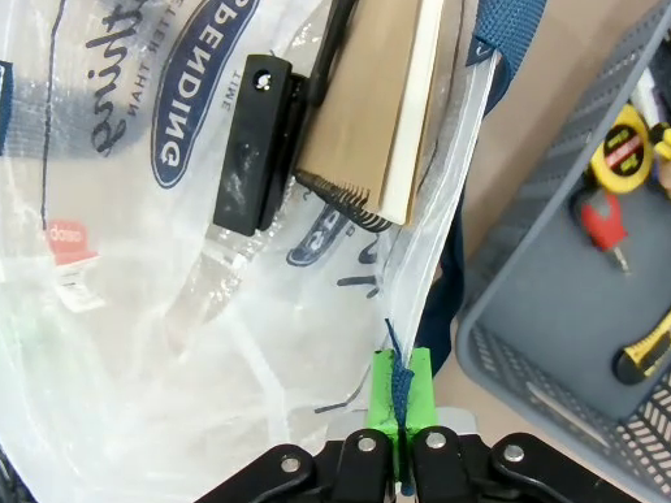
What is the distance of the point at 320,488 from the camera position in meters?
0.091

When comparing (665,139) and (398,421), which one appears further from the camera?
(665,139)

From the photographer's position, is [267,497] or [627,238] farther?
[627,238]

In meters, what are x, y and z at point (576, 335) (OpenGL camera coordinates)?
(0.182, -0.063, -0.324)

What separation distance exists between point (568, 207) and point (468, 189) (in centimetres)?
7.7

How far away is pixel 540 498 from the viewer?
8.1 cm

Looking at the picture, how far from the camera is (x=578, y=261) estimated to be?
0.321 m

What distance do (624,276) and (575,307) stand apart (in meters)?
0.047

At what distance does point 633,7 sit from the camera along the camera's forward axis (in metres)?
0.298

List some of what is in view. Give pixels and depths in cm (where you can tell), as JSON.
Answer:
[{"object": "yellow tape measure", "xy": [620, 154], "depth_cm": 29.5}, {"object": "dark grey store basket", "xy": [548, 390]}]

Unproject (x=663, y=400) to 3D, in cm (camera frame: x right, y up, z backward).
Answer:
(26.7, -12.1, -30.8)

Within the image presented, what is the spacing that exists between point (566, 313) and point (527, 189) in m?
0.104

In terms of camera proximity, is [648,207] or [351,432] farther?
[648,207]

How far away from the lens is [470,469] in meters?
0.094

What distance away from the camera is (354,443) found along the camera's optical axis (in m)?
0.100

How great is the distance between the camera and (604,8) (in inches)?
11.97

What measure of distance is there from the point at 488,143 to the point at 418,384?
24.7cm

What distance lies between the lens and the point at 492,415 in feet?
1.115
